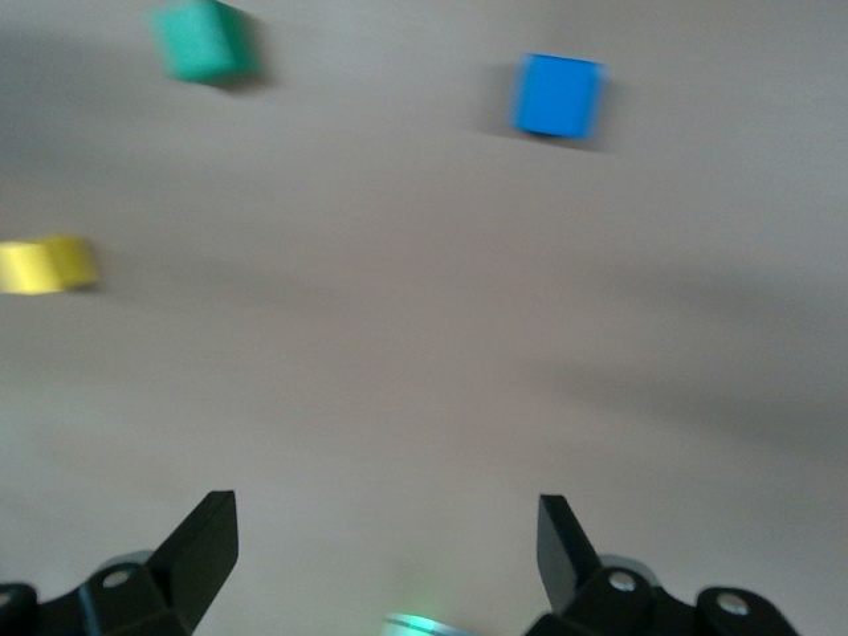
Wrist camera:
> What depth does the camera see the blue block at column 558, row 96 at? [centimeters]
Looks like 35.2 centimeters.
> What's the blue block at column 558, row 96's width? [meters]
Around 0.054 meters, I'd say.
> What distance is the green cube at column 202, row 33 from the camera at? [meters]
Roughly 0.392 meters from the viewpoint.
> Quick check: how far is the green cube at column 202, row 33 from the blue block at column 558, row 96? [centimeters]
Estimated: 27.5 centimeters.
